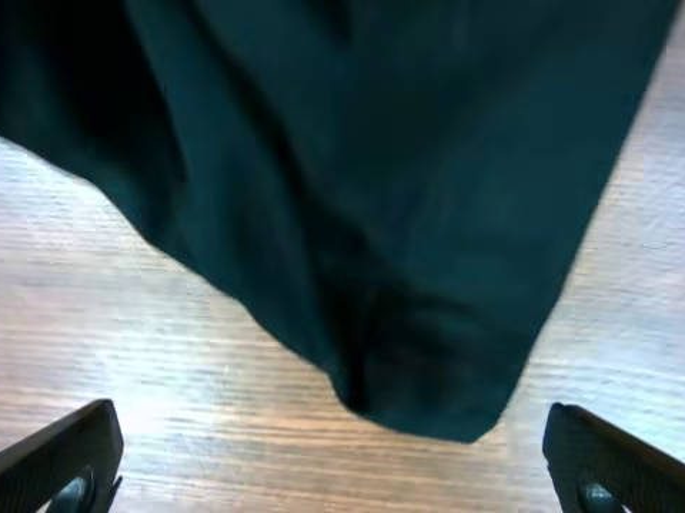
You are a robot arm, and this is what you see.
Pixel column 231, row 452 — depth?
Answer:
About 6.2 in.
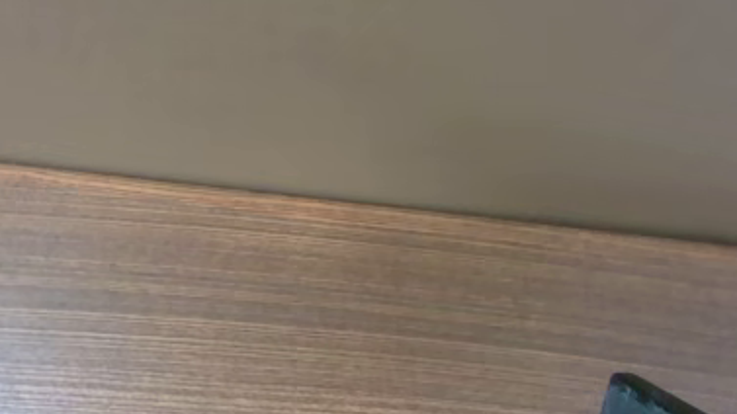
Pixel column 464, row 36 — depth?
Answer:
About 12.6 in.
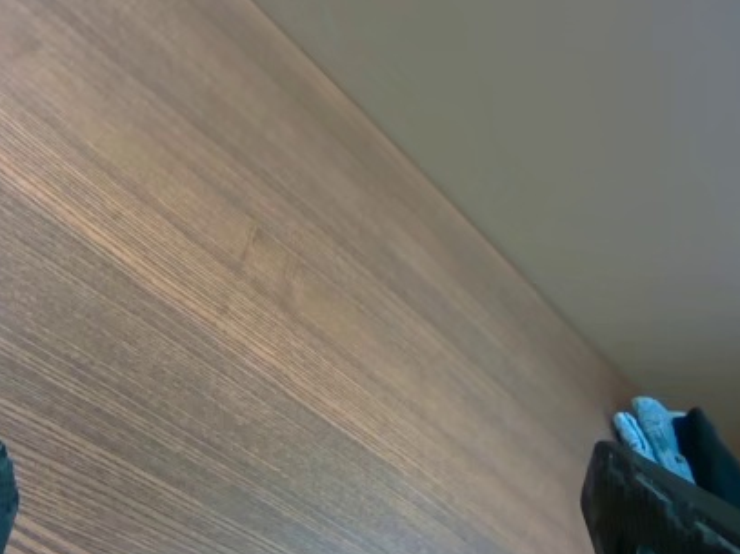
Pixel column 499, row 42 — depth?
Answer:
About 22.1 in.
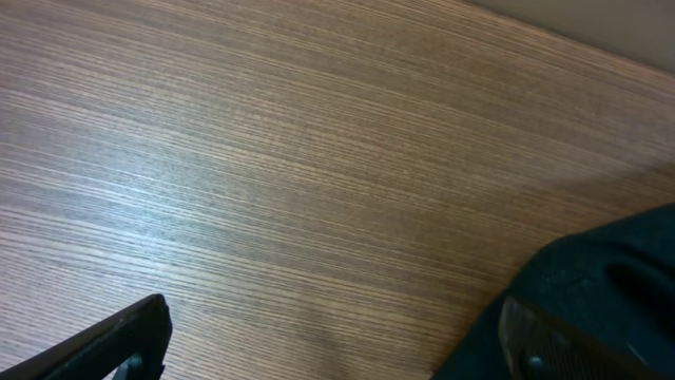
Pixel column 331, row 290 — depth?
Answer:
About 8.4 in.
